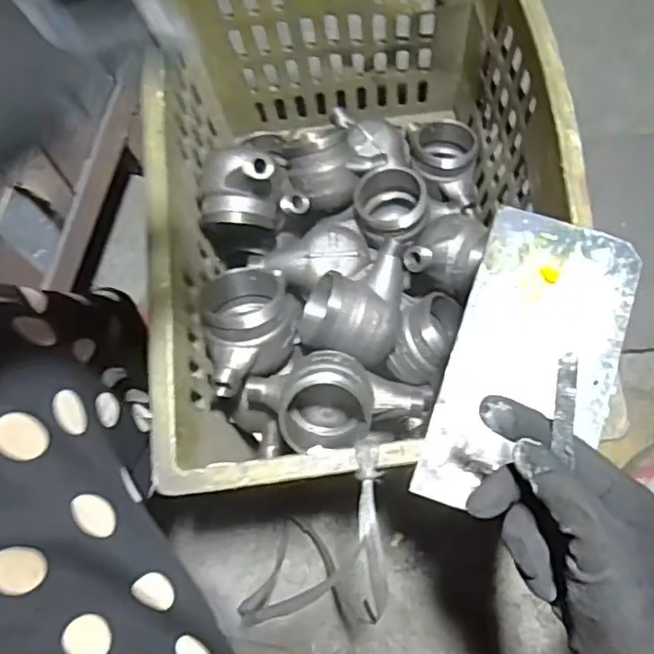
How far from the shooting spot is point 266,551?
784mm

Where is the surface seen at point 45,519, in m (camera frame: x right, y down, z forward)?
(-0.158, 0.109, 0.369)

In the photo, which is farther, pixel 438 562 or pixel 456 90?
pixel 456 90

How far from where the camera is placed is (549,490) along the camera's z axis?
1.030 ft

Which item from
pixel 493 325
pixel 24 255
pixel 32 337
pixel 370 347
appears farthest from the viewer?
pixel 24 255

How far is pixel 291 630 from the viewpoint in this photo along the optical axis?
0.740 m

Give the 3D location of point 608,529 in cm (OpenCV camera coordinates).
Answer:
(13.6, 9.8, 29.5)

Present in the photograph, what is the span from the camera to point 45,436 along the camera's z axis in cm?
38.4

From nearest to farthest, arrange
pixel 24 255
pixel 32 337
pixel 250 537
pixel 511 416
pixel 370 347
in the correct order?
pixel 511 416, pixel 32 337, pixel 370 347, pixel 24 255, pixel 250 537

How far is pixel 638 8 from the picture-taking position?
938 mm

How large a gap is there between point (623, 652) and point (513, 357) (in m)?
0.236

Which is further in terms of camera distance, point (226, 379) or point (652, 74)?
point (652, 74)

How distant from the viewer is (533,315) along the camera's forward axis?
1.595 feet

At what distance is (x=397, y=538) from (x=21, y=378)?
20.53 inches

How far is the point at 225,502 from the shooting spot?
80.3cm

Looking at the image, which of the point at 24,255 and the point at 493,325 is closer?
the point at 493,325

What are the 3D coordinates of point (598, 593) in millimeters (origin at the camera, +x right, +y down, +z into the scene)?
(127, 124, 286)

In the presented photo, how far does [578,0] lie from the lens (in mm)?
964

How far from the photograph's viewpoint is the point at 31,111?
25.0cm

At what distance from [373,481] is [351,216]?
15.30 inches

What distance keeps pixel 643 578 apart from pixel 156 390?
1.195 feet

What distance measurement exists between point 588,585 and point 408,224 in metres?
0.493

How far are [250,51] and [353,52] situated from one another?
0.127m
